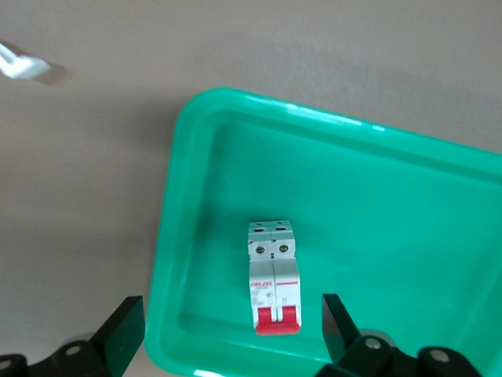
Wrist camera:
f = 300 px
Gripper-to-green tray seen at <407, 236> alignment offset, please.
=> right: 14.9 centimetres, up: 0.7 centimetres
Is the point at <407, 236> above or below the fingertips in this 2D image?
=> above
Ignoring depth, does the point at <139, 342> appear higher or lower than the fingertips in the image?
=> lower
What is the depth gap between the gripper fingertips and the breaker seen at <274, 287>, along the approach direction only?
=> 4.7 centimetres
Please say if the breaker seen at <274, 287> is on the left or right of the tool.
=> right
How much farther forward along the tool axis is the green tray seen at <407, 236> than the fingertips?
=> 10.4 centimetres
